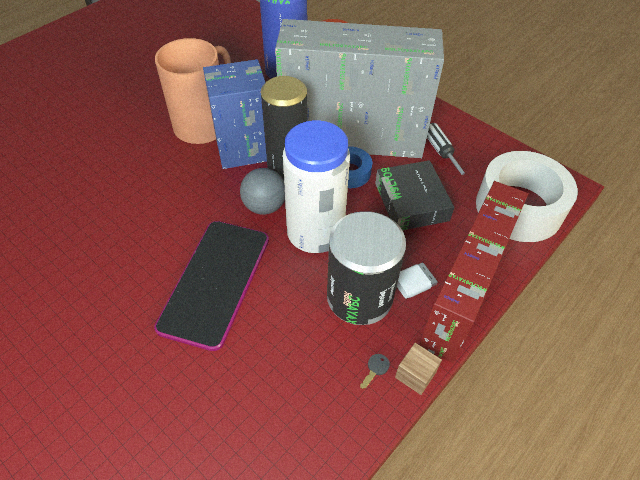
Question: Estimate how far from the lens the can seen at column 281, row 115 is.
Answer: About 61.7 cm

Question: distance from camera to the jar seen at column 315, row 183?
Answer: About 54.2 cm

Question: Between the cube seen at column 418, row 368 and the spot at pixel column 515, row 128, which is further from where the shot was taken?
Answer: The spot at pixel column 515, row 128

Question: How much farther from the viewer is the spot at pixel column 523, row 51 than the spot at pixel column 298, row 215?
Answer: About 190.7 cm

Question: From where the camera stands, is the spot at pixel column 433, row 432 or the spot at pixel column 630, row 274 closer?
Answer: The spot at pixel column 433, row 432

Question: What's the depth to the spot at pixel column 180, row 321?
Answer: About 57.9 cm

Question: The jar seen at column 315, row 183 is how far from the spot at pixel column 523, row 51?
Answer: About 231.6 cm

Question: In this picture, how far from the camera is the spot at pixel column 235, row 347?
Answer: About 57.0 cm

